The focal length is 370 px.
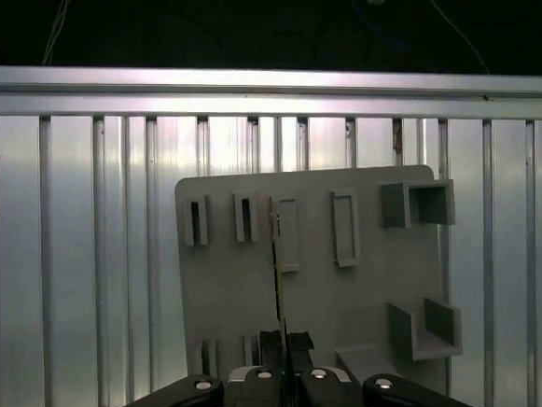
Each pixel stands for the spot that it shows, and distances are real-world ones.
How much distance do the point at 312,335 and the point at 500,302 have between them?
167 millimetres

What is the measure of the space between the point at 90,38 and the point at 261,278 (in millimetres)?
1090

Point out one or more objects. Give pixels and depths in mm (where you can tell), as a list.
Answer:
- ram (280, 268)
- grey holder plate (229, 287): 284 mm

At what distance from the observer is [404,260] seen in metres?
0.30

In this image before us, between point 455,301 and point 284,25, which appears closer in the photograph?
point 455,301

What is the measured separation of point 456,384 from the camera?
12.23 inches

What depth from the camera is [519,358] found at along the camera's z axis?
31.7cm

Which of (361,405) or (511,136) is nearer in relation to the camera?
(361,405)

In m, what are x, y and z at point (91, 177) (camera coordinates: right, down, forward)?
(-0.138, -0.020, 0.280)

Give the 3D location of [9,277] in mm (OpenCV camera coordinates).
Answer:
(-199, 56, 272)

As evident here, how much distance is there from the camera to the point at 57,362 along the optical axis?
10.87 inches

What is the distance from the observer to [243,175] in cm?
28.6

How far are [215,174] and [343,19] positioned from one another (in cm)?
105.0

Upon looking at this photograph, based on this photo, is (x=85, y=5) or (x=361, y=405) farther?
(x=85, y=5)

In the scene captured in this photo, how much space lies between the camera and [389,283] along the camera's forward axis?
0.30 meters

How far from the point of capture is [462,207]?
1.029ft

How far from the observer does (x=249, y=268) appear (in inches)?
11.24

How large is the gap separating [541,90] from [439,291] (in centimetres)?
19.5
